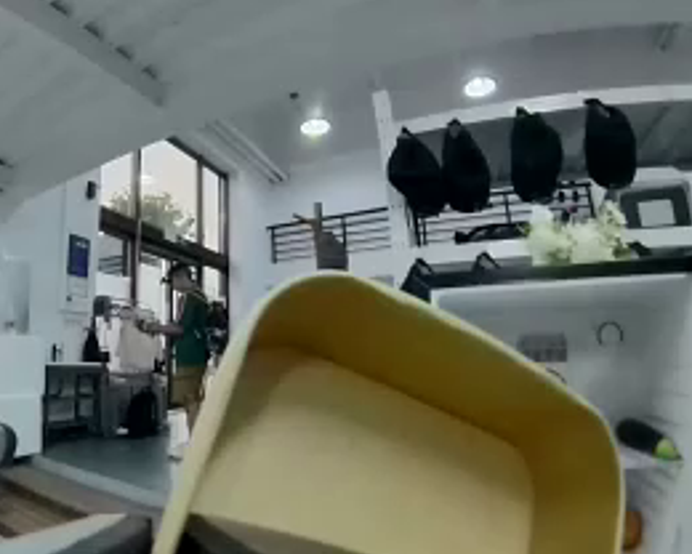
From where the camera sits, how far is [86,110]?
7.789 feet

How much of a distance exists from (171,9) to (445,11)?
1.416 m

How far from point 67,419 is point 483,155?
3.855m

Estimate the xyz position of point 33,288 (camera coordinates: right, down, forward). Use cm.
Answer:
(-281.0, 6.1, 292.1)

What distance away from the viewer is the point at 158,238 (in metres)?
5.102

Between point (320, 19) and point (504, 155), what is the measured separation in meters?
1.364

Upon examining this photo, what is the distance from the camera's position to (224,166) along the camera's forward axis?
658.1 centimetres

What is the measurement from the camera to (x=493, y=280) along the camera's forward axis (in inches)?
23.19

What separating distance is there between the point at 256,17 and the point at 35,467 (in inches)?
136.72

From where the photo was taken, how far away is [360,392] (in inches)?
5.71

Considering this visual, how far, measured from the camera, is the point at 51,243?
3204mm

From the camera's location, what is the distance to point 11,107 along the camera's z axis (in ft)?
6.853

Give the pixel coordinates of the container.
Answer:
(403, 464)

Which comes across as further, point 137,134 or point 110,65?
point 137,134

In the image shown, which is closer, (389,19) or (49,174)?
(389,19)

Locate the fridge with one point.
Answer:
[616, 400]

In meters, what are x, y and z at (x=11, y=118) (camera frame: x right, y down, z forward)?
(-2.326, -1.300, 2.194)

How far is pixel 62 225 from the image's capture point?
11.068 feet

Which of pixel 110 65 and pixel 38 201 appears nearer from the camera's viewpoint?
pixel 110 65
